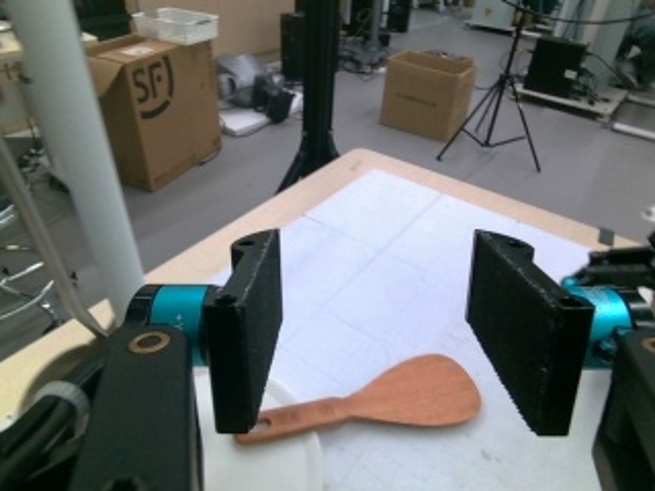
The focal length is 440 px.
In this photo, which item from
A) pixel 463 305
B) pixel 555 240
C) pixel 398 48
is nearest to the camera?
pixel 463 305

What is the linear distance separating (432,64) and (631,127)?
1.33 metres

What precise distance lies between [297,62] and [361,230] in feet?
8.62

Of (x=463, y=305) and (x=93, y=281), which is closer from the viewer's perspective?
(x=463, y=305)

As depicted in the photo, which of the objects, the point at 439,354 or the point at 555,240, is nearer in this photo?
the point at 439,354

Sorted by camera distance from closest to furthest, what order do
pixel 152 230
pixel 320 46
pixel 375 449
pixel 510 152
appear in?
1. pixel 375 449
2. pixel 320 46
3. pixel 152 230
4. pixel 510 152

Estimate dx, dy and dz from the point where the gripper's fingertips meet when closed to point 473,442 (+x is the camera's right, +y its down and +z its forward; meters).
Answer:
(0.113, 0.163, 0.264)

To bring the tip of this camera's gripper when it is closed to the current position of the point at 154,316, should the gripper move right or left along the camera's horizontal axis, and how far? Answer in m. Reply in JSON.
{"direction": "left", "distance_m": 0.043}

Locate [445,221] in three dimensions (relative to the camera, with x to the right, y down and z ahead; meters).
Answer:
(0.173, -0.035, 0.647)

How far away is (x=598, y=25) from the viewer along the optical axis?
9.324 feet

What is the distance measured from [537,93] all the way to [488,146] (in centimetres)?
93.5

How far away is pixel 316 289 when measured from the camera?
0.52 m

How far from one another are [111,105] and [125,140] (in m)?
0.14

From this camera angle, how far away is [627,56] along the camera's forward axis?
320.4cm

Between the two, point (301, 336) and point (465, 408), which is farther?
point (301, 336)

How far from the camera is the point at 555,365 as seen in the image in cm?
7.1

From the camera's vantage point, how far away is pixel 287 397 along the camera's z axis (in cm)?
39.0

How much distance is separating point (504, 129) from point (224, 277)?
242.2cm

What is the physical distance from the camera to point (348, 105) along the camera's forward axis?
276.8cm

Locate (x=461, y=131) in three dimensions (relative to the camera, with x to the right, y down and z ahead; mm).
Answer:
(752, -638, 2470)

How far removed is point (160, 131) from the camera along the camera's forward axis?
1784 millimetres

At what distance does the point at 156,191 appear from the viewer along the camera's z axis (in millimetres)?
1868

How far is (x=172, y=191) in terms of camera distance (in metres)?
1.87

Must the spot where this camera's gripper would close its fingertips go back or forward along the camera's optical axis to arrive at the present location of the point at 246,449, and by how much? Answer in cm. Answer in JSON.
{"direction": "forward", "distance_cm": 23.9}

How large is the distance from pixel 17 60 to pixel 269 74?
5.051 feet

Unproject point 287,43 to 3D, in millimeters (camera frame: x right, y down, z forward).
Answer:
(-262, -1329, 2906)

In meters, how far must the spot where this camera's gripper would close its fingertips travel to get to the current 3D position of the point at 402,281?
0.43
